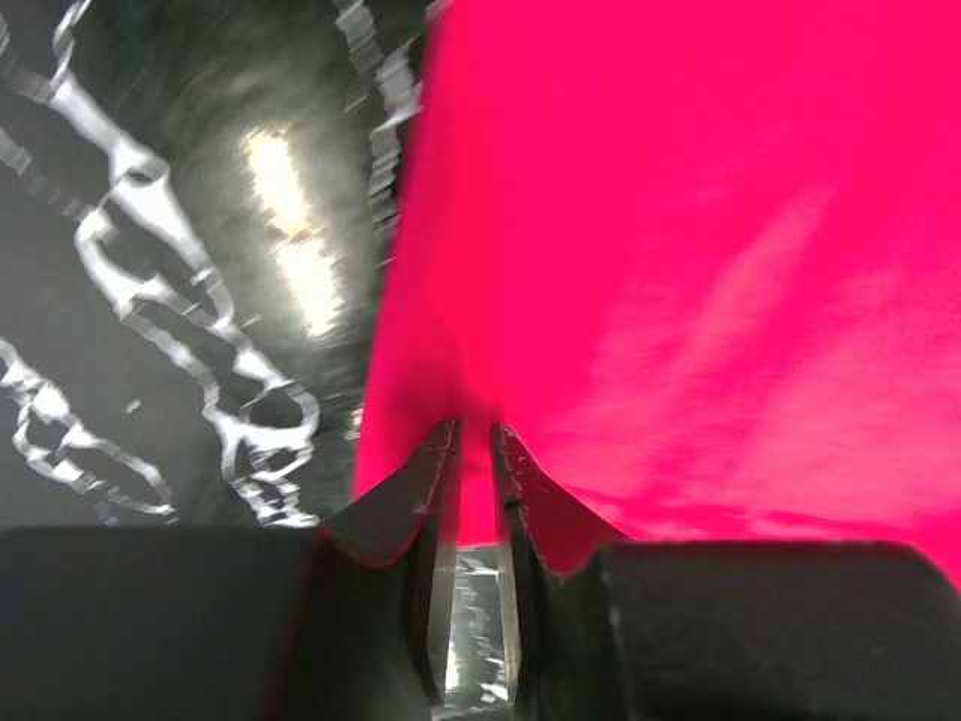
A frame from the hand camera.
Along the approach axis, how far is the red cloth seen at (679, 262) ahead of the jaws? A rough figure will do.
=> around 1 inch
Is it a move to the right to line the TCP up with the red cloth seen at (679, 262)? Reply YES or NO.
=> YES
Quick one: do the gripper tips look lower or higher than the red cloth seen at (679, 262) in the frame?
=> lower
